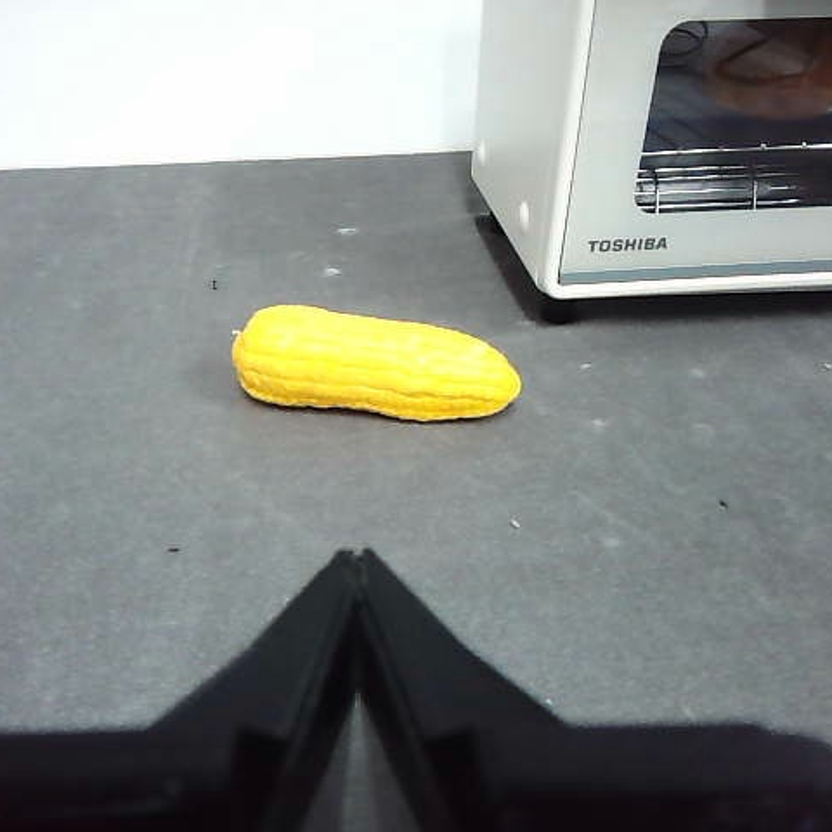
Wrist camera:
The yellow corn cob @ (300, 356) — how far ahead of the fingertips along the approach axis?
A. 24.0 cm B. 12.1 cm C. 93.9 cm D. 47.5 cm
A. 24.0 cm
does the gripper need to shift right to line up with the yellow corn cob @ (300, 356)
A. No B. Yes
A. No
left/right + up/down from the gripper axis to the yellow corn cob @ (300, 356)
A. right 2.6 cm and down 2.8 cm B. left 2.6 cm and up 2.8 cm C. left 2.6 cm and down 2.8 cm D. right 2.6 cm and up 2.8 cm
C. left 2.6 cm and down 2.8 cm
